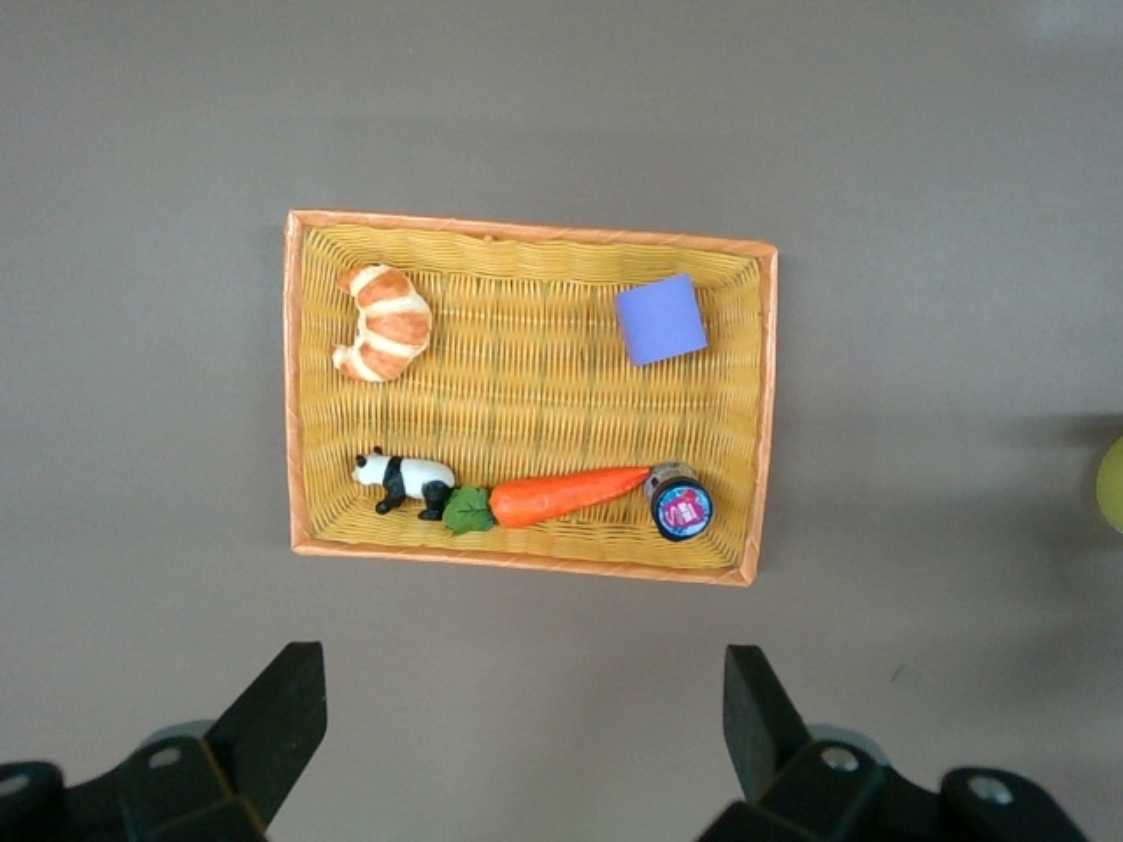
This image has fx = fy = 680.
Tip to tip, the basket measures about 39.8 centimeters.
